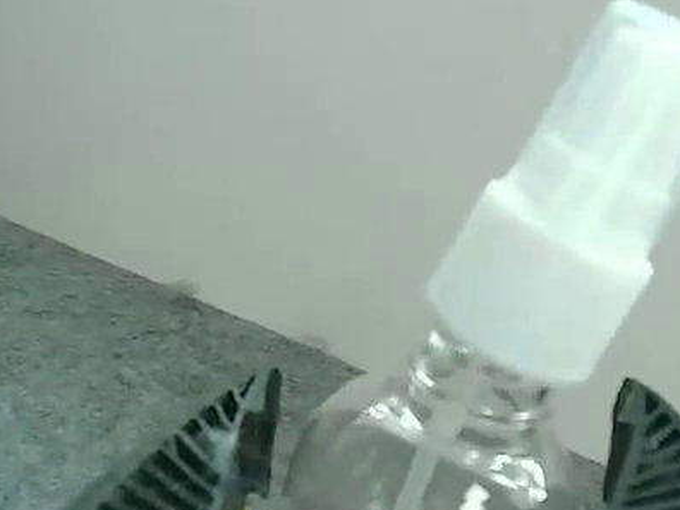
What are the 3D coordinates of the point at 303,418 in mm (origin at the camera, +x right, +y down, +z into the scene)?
(-13, 57, 273)

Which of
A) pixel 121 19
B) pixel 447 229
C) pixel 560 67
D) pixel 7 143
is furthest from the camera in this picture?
pixel 7 143

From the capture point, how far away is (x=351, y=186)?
305 millimetres

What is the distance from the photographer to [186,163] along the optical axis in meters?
0.329

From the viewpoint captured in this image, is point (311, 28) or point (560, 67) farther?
point (311, 28)

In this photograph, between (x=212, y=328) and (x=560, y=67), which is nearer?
(x=560, y=67)

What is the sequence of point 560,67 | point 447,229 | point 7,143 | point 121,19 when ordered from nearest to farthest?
1. point 560,67
2. point 447,229
3. point 121,19
4. point 7,143

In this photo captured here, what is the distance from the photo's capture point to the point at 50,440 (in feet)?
0.751

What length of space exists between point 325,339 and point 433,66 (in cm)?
11.9

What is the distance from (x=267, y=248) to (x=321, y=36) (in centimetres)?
8.9

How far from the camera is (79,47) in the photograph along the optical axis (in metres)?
0.335

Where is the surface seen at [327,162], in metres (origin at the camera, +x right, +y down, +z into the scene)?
(-0.005, -0.037, 0.306)

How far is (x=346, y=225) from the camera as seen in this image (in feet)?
1.014

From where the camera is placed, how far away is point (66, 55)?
0.338 meters

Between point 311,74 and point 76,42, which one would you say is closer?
point 311,74

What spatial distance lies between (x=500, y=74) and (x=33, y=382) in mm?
190

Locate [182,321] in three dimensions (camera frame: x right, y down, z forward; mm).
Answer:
(-64, 27, 317)

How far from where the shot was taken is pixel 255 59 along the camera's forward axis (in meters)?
0.308

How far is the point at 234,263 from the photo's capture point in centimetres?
33.1

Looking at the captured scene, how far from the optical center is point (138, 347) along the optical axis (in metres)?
0.291

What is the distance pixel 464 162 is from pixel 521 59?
0.042m

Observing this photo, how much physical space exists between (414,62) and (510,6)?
1.55 inches

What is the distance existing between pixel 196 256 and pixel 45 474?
0.448 feet
